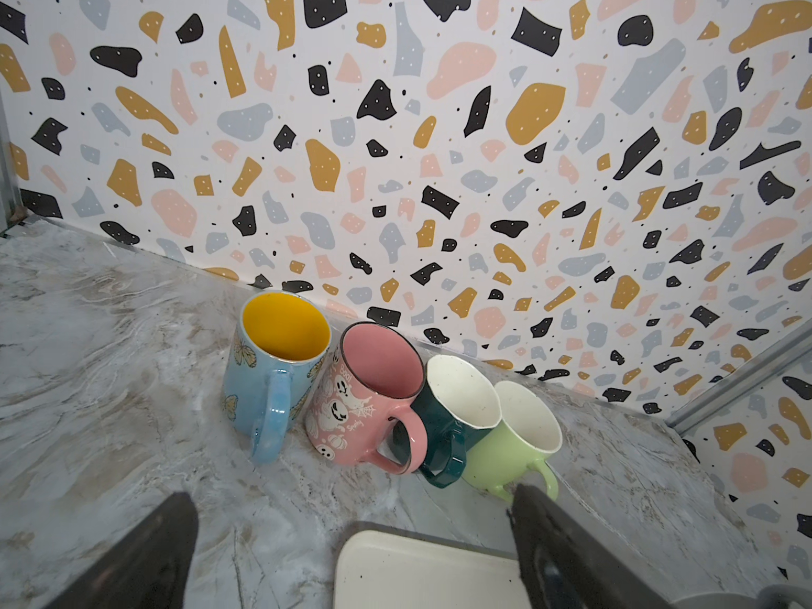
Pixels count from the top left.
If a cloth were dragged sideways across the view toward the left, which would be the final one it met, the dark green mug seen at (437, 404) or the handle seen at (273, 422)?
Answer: The handle
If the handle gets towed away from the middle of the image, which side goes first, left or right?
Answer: Left
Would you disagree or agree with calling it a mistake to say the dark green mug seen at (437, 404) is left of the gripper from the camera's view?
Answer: Agree
